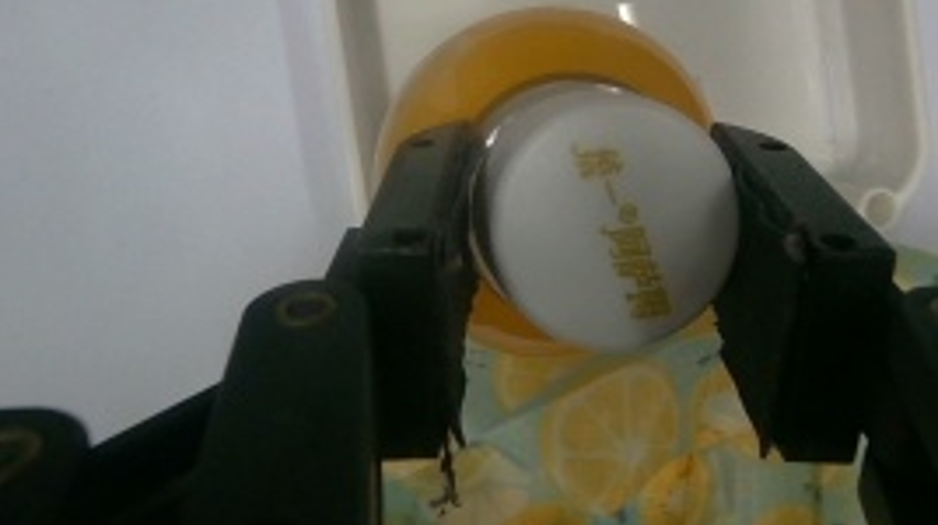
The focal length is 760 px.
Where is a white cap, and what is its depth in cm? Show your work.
Position in the image: (603, 229)
Edges: (482, 185), (732, 253)
Size in pixels = √((732 - 482)² + (253 - 185)²) = 259 px
Physical size ≈ 3.1 cm
Depth = focal length × physical size / size in pixels = 760 × 3.1 / 259 = 9.1 cm
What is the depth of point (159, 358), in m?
0.272
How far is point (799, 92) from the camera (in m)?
0.303
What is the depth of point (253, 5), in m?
0.271
